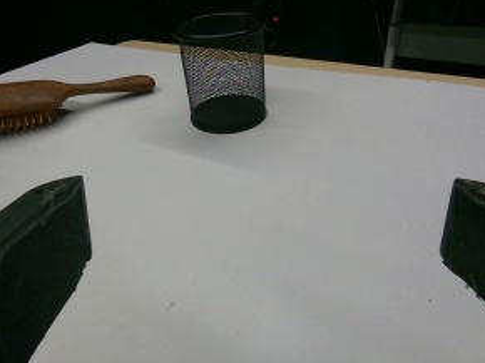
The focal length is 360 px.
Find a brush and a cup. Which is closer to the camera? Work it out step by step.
Brush: at (10, 97), depth ≈ 39.4 cm
Cup: at (226, 69), depth ≈ 32.9 cm
Compare the depths: 32.9 < 39.4
Answer: cup
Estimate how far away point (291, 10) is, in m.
1.974
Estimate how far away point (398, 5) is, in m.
1.454
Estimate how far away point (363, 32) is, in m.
1.805
